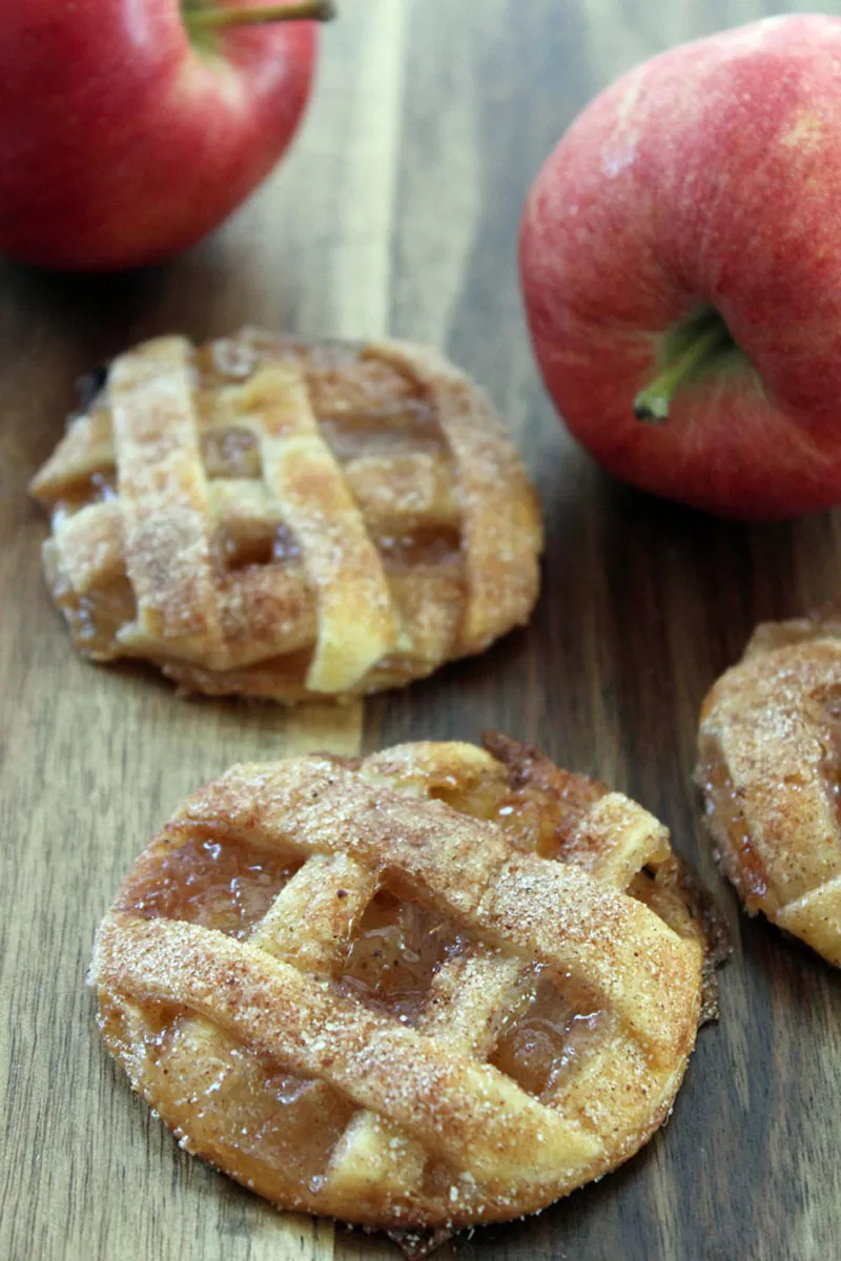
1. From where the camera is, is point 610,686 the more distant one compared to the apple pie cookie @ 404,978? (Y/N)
Y.
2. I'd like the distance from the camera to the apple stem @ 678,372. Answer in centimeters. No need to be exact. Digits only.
28
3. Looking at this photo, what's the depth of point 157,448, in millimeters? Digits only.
299
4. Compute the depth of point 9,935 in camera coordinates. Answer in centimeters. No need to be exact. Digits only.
27
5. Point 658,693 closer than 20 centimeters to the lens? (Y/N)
N.
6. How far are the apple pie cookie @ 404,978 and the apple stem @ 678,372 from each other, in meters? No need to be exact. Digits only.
0.09
